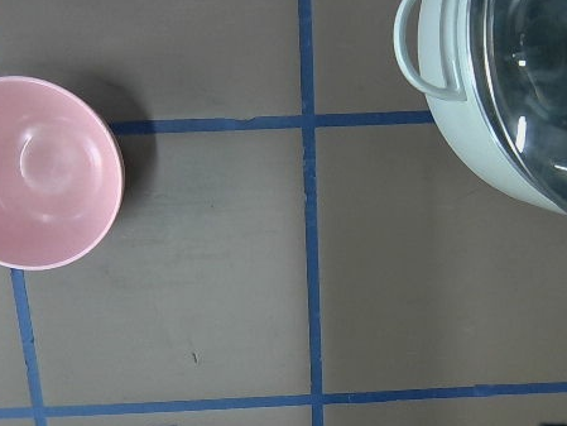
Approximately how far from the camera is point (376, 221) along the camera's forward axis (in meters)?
0.470

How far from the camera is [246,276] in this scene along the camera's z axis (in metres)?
0.482

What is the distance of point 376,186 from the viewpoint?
0.464 metres

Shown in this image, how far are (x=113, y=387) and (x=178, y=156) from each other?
208mm

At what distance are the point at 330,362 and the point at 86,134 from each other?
26.9cm

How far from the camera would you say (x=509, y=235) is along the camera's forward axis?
470 millimetres

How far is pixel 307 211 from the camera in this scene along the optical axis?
47.0cm

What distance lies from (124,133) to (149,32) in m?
0.079

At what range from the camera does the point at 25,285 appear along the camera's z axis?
1.597ft

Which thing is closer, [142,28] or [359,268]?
[142,28]

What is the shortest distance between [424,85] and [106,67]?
0.247 metres

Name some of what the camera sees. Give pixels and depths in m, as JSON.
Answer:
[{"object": "small pink bowl", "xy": [24, 171], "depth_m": 0.459}]

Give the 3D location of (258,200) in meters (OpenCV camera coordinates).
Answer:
(-0.020, -0.010, 0.469)

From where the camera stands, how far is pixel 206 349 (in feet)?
1.624

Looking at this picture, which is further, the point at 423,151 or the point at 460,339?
the point at 460,339

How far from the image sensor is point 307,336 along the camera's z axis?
491mm

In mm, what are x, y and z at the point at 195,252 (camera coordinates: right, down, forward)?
(-72, 32, 479)
